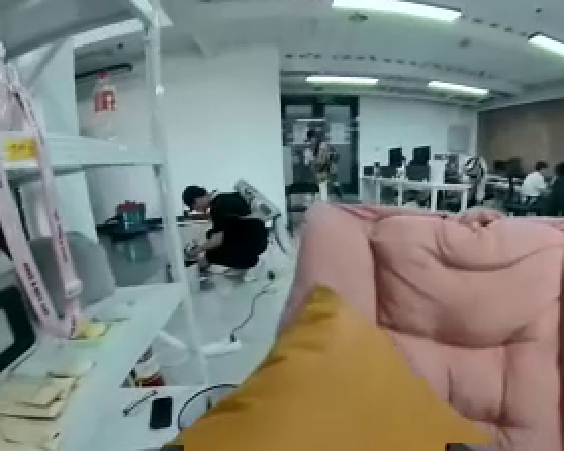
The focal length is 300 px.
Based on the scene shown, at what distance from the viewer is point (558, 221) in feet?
1.537

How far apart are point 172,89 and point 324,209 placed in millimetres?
4373

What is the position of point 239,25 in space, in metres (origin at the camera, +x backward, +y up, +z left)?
(-3.625, 2.474, 0.549)

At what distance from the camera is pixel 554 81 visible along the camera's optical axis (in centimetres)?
404.6

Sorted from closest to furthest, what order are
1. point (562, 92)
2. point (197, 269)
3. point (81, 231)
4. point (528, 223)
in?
point (528, 223), point (81, 231), point (197, 269), point (562, 92)

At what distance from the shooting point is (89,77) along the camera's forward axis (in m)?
3.945

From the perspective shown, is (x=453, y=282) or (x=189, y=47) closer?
(x=453, y=282)

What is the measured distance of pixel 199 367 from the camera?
1.012 m

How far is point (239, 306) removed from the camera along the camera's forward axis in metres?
2.216

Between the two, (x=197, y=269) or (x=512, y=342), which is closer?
(x=512, y=342)

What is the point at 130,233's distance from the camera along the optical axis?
393.7 cm

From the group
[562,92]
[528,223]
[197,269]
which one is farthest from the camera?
[562,92]

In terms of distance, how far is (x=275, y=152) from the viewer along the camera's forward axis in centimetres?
449.2

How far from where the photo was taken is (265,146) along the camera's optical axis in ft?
14.643

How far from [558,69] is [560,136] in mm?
1093

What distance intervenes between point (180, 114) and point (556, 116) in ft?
19.417

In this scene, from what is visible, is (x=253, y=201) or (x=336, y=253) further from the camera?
(x=253, y=201)

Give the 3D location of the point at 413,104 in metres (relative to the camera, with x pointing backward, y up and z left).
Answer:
(-5.381, 2.333, -2.343)

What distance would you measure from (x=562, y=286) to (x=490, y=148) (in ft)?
22.382

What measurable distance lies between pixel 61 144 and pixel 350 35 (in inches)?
177.44

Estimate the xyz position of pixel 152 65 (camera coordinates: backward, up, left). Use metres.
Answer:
(-0.876, 0.483, 0.381)

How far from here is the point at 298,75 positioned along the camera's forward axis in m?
5.028

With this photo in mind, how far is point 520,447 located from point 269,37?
480.4 centimetres
